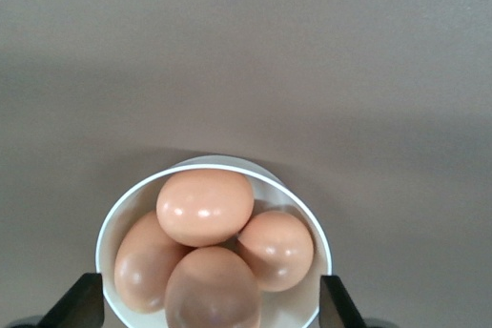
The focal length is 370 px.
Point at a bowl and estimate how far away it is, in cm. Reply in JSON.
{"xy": [290, 309], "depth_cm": 19.7}
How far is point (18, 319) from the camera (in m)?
0.26
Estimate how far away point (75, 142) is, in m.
0.21
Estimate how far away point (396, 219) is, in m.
0.22
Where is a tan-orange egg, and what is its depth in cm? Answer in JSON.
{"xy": [276, 246], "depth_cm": 18.6}
